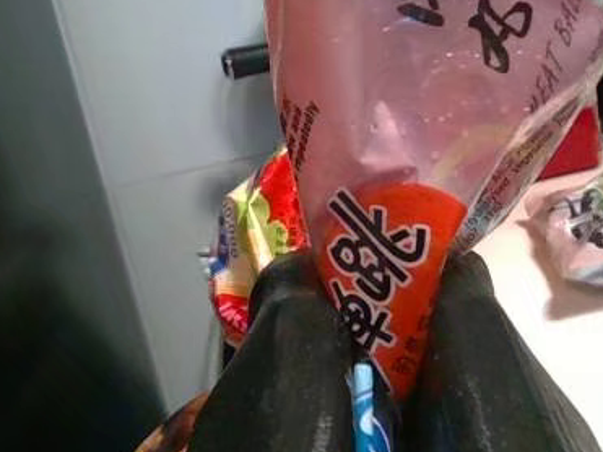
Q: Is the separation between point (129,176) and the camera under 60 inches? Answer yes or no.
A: yes
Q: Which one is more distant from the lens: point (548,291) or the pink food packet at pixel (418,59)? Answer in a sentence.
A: Of the pair point (548,291) and the pink food packet at pixel (418,59), the one farther out is point (548,291).
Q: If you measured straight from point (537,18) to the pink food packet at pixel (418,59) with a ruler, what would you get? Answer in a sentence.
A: The distance of point (537,18) from the pink food packet at pixel (418,59) is about 0.5 inches.
